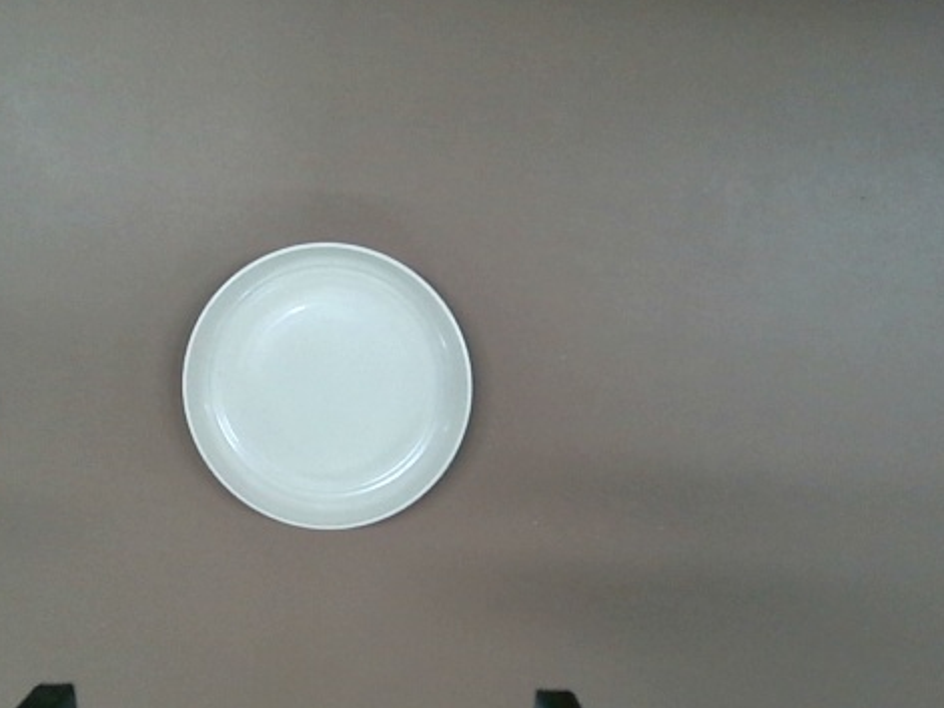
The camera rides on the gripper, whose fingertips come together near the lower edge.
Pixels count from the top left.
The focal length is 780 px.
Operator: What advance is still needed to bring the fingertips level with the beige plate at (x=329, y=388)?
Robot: Around 40.0 centimeters.
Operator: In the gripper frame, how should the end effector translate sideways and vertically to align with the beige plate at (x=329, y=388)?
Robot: 1.0 centimeters to the left, 4.0 centimeters up.
